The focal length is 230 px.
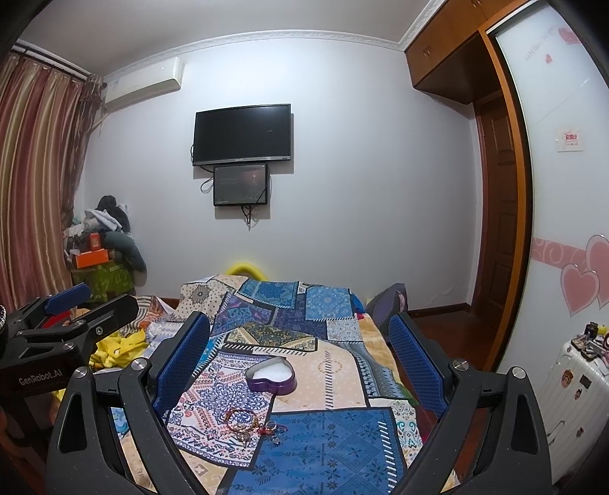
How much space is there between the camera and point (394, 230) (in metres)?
1.697

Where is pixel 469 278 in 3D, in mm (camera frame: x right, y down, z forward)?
(1638, 249, 1793)

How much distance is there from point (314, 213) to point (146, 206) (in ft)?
4.478

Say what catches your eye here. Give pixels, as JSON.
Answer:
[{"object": "white suitcase", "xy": [571, 385]}]

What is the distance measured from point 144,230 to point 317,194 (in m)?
1.436

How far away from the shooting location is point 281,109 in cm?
145.9

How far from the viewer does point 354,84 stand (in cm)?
148.3

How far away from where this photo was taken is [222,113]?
1.451m

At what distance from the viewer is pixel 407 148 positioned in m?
1.581

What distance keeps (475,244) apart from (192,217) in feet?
8.039

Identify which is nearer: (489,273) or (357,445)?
(357,445)

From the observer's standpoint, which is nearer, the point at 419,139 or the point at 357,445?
the point at 357,445

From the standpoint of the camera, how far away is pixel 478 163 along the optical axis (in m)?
1.557

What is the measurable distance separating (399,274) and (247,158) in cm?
145.2

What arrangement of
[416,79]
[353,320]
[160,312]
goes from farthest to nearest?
[416,79] > [160,312] > [353,320]

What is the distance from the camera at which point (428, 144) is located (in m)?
1.572

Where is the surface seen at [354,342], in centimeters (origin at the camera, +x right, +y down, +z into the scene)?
(19.4, 30.7, 74.2)

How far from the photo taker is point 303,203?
64.99 inches
